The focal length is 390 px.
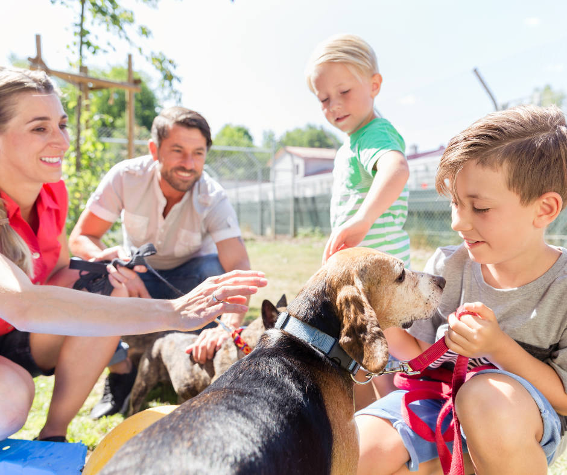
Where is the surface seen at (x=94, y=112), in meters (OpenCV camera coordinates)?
(-3.73, -2.47, 7.71)

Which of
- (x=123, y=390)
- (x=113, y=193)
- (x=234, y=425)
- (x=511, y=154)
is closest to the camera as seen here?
(x=234, y=425)

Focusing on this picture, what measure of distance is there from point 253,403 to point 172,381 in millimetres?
2093

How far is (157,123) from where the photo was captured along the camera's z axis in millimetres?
4277

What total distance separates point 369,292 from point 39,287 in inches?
72.2

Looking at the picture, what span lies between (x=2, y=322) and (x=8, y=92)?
5.08ft

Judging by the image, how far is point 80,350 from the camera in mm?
2781

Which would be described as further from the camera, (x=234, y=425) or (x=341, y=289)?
(x=341, y=289)

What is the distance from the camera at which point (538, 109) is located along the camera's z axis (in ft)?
6.67

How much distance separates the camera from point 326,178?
21.6 m

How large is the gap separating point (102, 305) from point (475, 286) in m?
2.13

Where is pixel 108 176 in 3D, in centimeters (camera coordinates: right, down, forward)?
(-198, -68, 441)

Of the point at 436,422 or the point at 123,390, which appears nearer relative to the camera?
the point at 436,422

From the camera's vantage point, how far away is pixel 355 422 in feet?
6.70

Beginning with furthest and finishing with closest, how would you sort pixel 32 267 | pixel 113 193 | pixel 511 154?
pixel 113 193
pixel 32 267
pixel 511 154

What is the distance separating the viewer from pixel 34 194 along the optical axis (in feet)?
9.65

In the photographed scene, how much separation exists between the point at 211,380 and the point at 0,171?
2.22 metres

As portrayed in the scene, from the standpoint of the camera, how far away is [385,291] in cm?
233

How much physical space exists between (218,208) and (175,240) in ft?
2.07

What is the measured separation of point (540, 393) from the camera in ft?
6.13

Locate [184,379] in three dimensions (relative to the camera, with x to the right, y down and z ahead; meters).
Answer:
(-0.85, 1.22, 3.35)

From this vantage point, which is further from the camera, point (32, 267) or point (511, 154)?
point (32, 267)

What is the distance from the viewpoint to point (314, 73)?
10.7 ft
